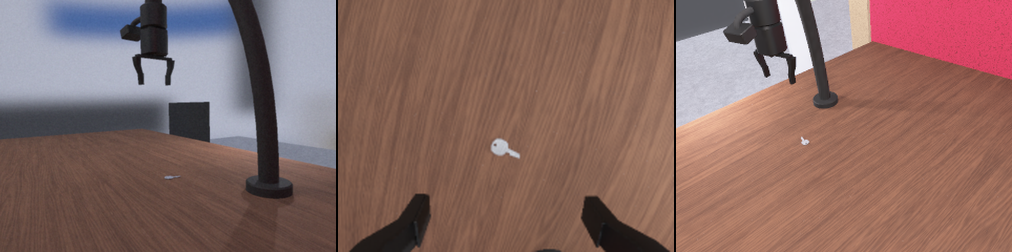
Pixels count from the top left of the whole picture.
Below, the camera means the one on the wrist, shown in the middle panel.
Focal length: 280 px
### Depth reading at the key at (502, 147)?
Roughly 36 cm

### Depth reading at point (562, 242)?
Roughly 40 cm

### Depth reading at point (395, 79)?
Roughly 34 cm

